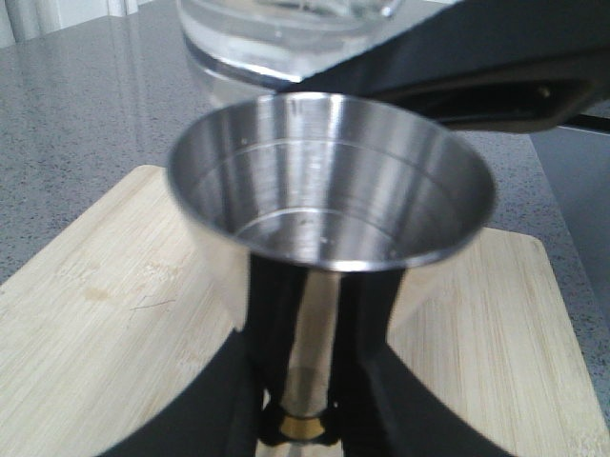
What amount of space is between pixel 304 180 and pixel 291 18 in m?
0.032

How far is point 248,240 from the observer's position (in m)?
0.101

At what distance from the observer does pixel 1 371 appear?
18.9 centimetres

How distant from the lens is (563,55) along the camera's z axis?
7.6 cm

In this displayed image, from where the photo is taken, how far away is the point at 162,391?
0.188m

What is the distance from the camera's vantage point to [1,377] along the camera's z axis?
0.613 feet

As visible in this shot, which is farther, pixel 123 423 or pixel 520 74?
pixel 123 423

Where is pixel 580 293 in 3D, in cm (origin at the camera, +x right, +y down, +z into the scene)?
(16.5, 5.0, 28.4)

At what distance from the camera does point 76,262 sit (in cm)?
24.6

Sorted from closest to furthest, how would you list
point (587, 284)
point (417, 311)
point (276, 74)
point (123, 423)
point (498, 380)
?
point (276, 74), point (123, 423), point (498, 380), point (417, 311), point (587, 284)

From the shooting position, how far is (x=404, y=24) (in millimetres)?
85

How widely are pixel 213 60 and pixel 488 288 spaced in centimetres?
21.0

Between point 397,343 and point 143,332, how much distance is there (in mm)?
116

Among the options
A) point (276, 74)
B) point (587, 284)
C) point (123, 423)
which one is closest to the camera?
point (276, 74)

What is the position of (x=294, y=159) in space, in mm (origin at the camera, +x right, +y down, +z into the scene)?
(-2, -10, 96)

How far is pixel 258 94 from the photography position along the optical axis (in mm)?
102

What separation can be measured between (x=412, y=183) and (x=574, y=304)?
0.771 ft

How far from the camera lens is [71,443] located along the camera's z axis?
0.168 m

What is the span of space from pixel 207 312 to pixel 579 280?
228mm

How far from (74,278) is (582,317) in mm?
273

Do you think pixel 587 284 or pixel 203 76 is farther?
pixel 587 284

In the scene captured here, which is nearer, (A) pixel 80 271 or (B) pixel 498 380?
(B) pixel 498 380

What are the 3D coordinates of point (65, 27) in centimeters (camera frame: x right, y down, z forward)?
(-34.8, -26.5, 68.8)
